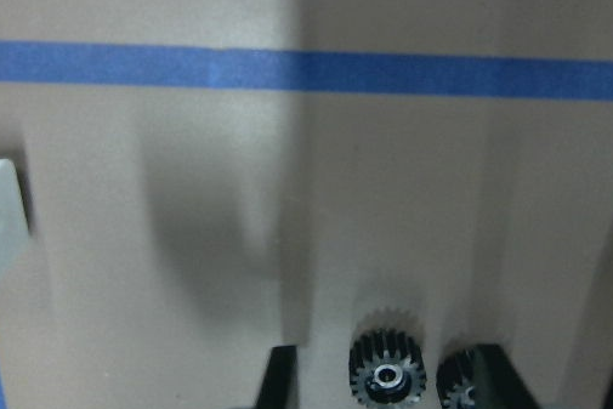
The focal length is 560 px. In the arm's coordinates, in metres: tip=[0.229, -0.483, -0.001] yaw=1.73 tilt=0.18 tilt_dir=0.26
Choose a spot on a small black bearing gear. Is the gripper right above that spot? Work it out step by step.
Small black bearing gear: at (385, 357)
Going straight down, the gripper lands at: (385, 375)
Offset right in the image ≈ 0.000 m
Offset up in the image ≈ 0.007 m
Image right, in the arm's axes = (cos(yaw), sin(yaw)) = (cos(1.73), sin(1.73)) = (-0.159, 0.987)
Image up, in the arm's axes = (-sin(yaw), cos(yaw)) = (-0.987, -0.159)
Move = offset right × image right + offset up × image up = 0.000 × (-0.159, 0.987) + 0.007 × (-0.987, -0.159) = (-0.007, -0.001) m
Goal = tip + move = (0.229, -0.483) + (-0.007, -0.001) = (0.222, -0.484) m
Length of the move = √((-0.007)² + (-0.001)²) = 0.007 m
Lined up (within 0.02 m)? 0.007 < 0.02, so yes
